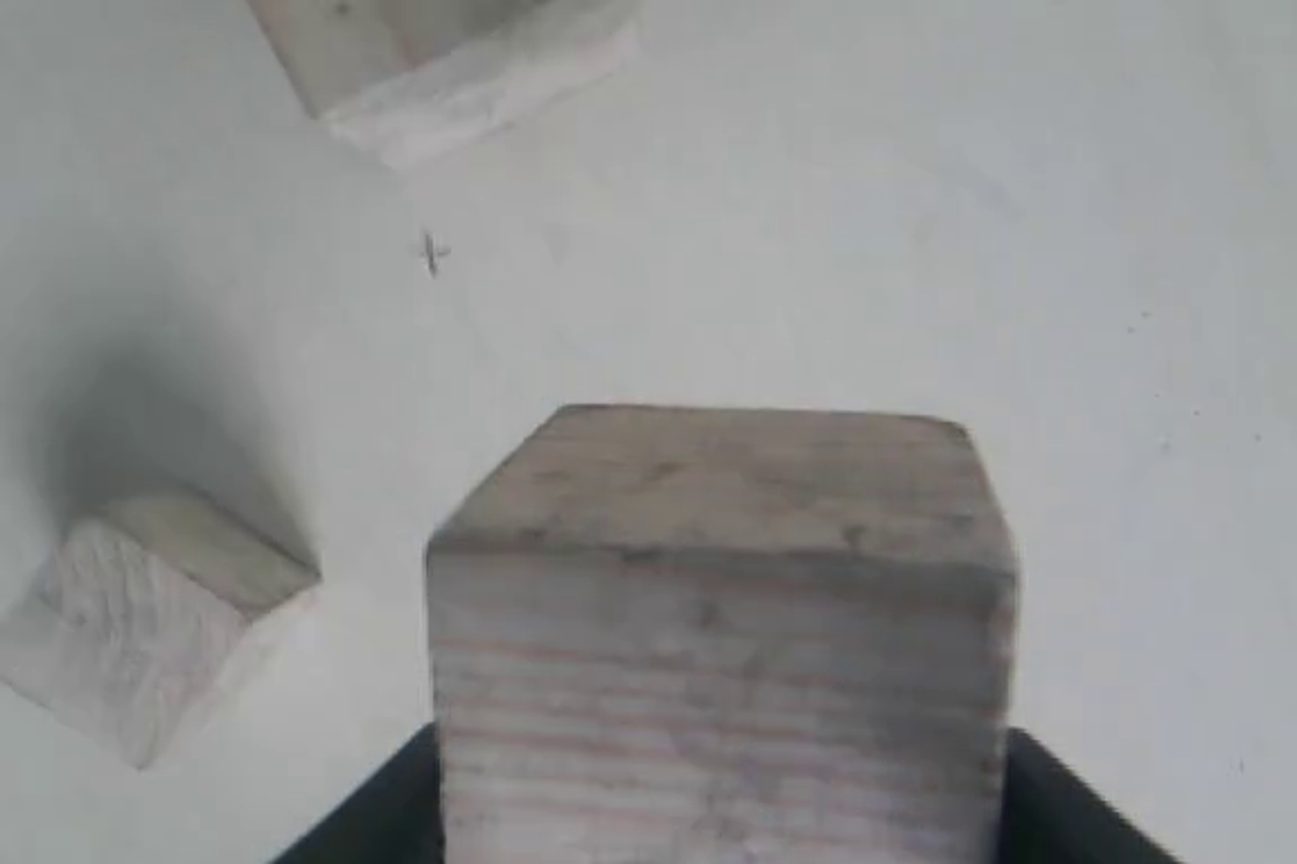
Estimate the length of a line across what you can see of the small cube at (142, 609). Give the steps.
Real size ≈ 5.7 cm
Endpoints: (50, 712), (231, 511)
Size in pixels = √((231 - 50)² + (712 - 511)²) = 270 px
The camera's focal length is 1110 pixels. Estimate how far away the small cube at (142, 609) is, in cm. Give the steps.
Distance from the camera = focal length · real size / size in pixels = 1110 · 5.7 / 270 = 23.4 cm
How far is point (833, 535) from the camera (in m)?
0.093
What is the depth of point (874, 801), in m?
0.093
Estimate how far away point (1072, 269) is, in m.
0.248
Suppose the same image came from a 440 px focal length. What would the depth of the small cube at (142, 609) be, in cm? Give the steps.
Distance from the camera = focal length · real size / size in pixels = 440 · 5.7 / 270 = 9.3 cm
